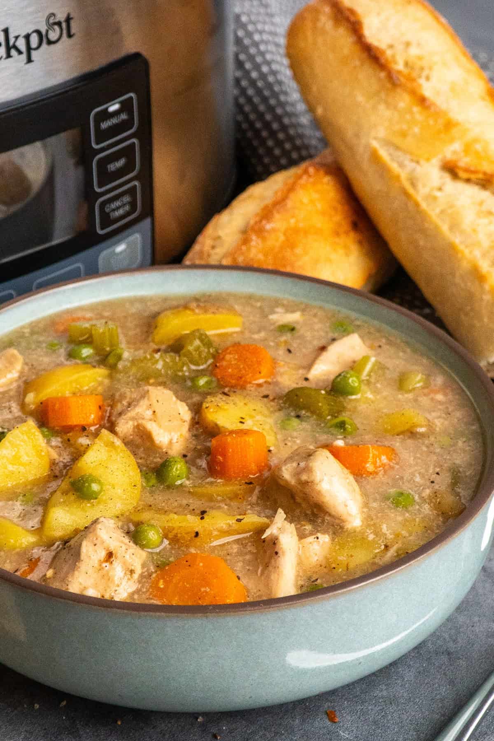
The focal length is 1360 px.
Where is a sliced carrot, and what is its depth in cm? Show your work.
Position in the image: (197, 581)
Edges: (151, 581), (241, 582)
Span in pixels = √((241 − 151)² + (582 − 581)²) = 90 px
Physical span ≈ 2.7 cm
Depth = focal length × physical span ÷ span in pixels = 1360 × 2.7 ÷ 90 = 40.8 cm
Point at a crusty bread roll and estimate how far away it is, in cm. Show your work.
Position in the image: (299, 228)
Edges: (210, 221), (380, 237)
Span in pixels = √((380 − 210)² + (237 − 221)²) = 171 px
Physical span ≈ 7.9 cm
Depth = focal length × physical span ÷ span in pixels = 1360 × 7.9 ÷ 171 = 62.8 cm
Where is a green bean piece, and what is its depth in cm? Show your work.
Position in the image: (313, 402)
Edges: (284, 396), (343, 409)
Span in pixels = √((343 − 284)² + (409 − 396)²) = 60 px
Physical span ≈ 2.2 cm
Depth = focal length × physical span ÷ span in pixels = 1360 × 2.2 ÷ 60 = 49.9 cm
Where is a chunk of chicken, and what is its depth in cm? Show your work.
Position in the image: (98, 562)
Edges: (46, 573), (145, 553)
Span in pixels = √((145 − 46)² + (573 − 553)²) = 101 px
Physical span ≈ 3.0 cm
Depth = focal length × physical span ÷ span in pixels = 1360 × 3.0 ÷ 101 = 40.4 cm
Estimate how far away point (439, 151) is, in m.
0.61
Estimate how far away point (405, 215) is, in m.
0.61
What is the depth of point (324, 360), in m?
0.51
